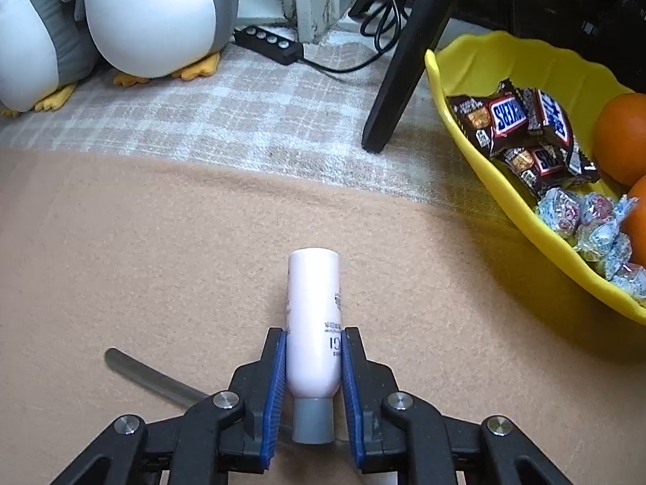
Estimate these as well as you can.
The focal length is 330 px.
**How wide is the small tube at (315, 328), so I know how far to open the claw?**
2 centimeters

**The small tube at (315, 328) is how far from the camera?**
11 centimeters

